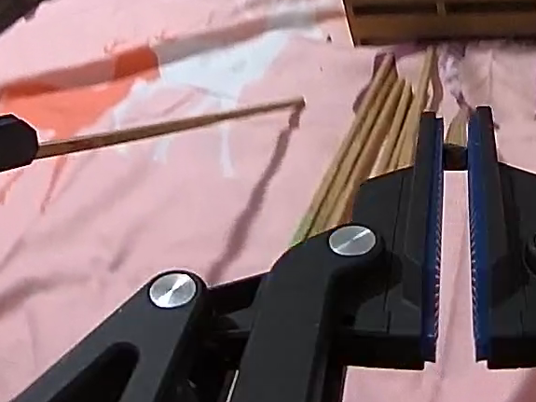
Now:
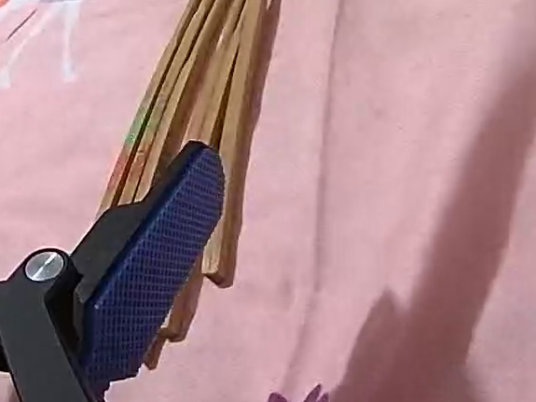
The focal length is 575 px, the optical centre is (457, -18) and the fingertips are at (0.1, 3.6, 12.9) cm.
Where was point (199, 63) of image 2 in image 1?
[355, 192]
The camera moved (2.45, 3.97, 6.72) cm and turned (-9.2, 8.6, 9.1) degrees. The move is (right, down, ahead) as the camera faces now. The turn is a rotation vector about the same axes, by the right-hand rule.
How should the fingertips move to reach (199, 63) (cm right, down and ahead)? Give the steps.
Same point in image 1: (355, 192)
Lens distortion: too large to triangulate
Depth by eye ≈ 21.7 cm
Right of the camera ≈ -10.6 cm
Down from the camera ≈ 3.3 cm
From the fingertips = (right, down, depth) − fingertips = (-10.6, 3.3, 21.7) − (0.1, 3.6, 12.9) = (-10.7, -0.3, 8.8) cm
Would closing now pinch that exact spot? no
